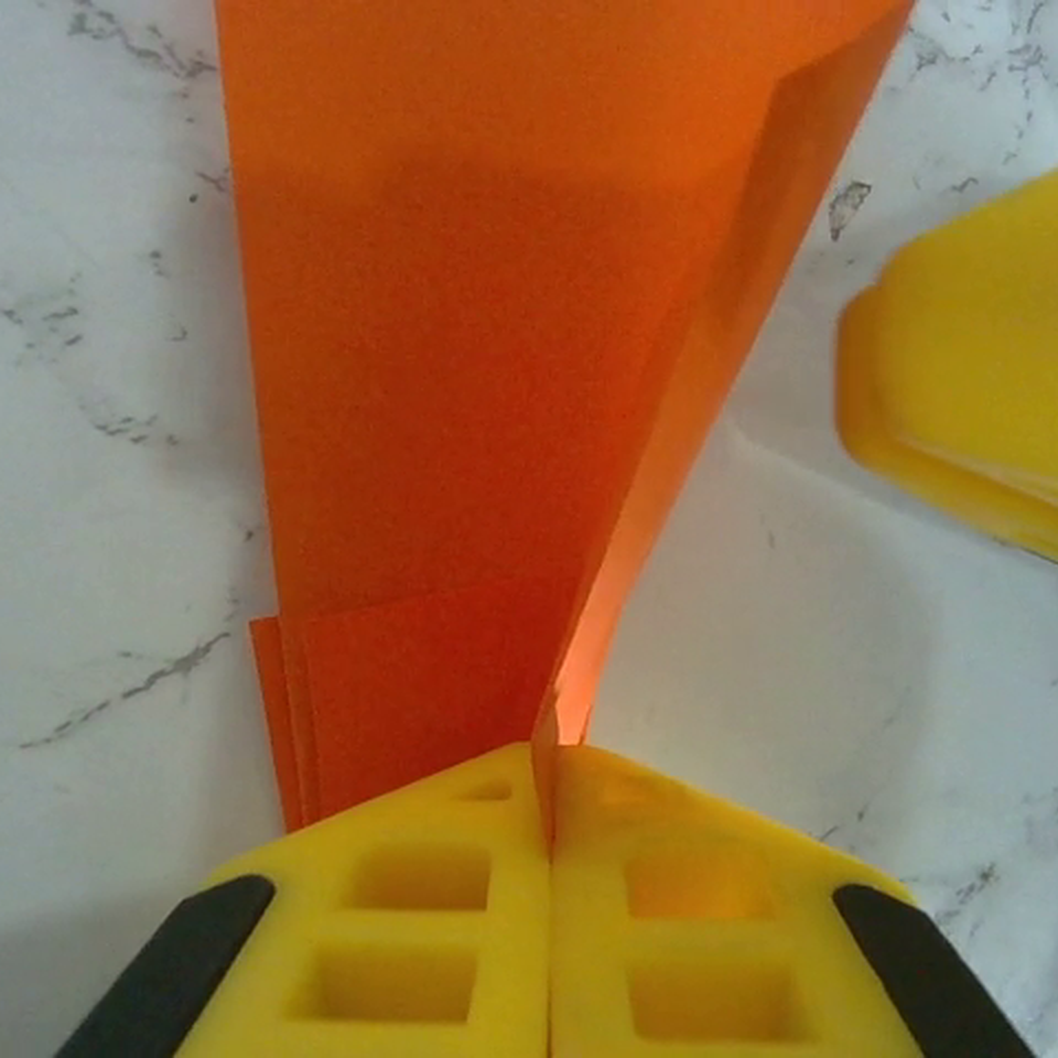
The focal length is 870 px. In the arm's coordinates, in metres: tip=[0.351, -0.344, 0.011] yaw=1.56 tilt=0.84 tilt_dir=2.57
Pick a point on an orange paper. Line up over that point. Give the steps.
Orange paper: pixel (525, 214)
Going straight down, the gripper lands at: (545, 792)
Gap right in the image ~ -0.005 m
Gap up in the image ~ 0.067 m
Image right, in the arm's axes = (cos(yaw), sin(yaw)) = (cos(1.56), sin(1.56)) = (0.011, 1.000)
Image up, in the arm's axes = (-sin(yaw), cos(yaw)) = (-1.000, 0.011)
Move = gap right * image right + gap up * image up = -0.005 * (0.011, 1.000) + 0.067 * (-1.000, 0.011) = (-0.067, -0.004) m
Goal = tip + move = (0.351, -0.344) + (-0.067, -0.004) = (0.284, -0.348) m
Length of the move = sqrt((-0.067)**2 + (-0.004)**2) = 0.067 m
Lined up already (within 0.02 m)? 0.067 >= 0.02, so no
